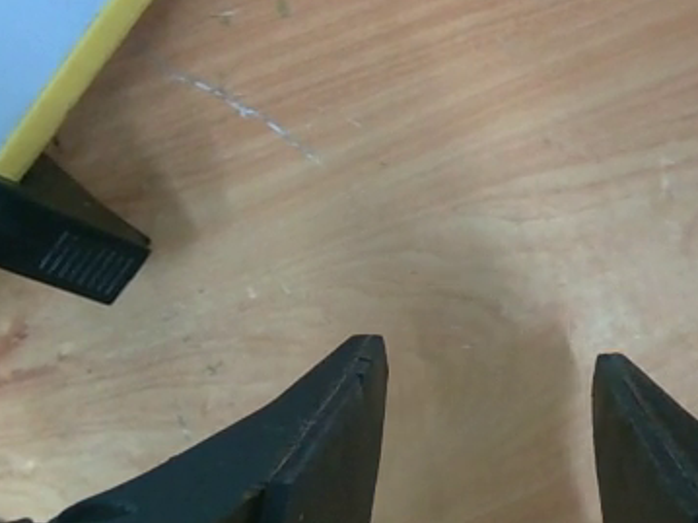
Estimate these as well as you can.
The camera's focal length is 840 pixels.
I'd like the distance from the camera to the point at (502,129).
about 16.7 centimetres
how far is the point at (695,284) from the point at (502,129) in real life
about 5.0 centimetres
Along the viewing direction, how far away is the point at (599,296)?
about 16.5 centimetres
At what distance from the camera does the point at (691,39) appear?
about 16.3 centimetres
